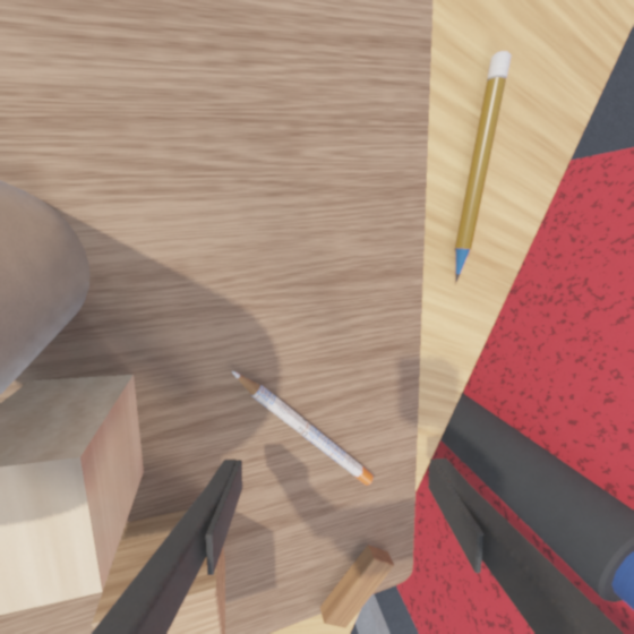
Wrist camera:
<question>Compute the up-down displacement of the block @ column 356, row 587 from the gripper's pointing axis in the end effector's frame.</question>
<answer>down by 0.122 m</answer>
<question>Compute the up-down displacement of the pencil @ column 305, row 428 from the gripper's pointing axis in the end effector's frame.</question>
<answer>up by 0.003 m</answer>
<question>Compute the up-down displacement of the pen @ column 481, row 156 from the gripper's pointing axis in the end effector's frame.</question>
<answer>up by 0.147 m</answer>
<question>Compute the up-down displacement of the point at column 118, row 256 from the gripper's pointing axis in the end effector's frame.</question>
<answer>up by 0.095 m</answer>
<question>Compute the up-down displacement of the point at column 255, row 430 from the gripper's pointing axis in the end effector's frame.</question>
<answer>up by 0.002 m</answer>
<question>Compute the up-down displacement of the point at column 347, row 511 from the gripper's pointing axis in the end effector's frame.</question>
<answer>down by 0.067 m</answer>
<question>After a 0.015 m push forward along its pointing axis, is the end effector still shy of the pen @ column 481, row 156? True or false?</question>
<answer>true</answer>
